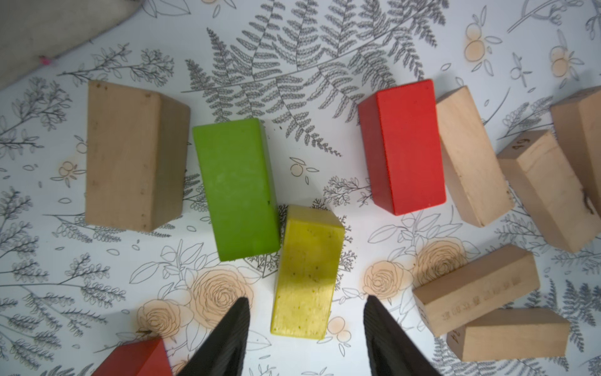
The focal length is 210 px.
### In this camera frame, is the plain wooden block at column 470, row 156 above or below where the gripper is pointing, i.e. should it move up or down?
up

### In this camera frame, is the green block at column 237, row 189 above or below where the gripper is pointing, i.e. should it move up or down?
up

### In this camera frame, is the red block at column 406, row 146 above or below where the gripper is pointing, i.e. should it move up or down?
up

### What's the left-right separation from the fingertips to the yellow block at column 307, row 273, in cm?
right: 0.2 cm

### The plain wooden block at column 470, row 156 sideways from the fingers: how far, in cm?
right: 9.5 cm

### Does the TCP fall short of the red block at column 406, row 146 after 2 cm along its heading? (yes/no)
yes

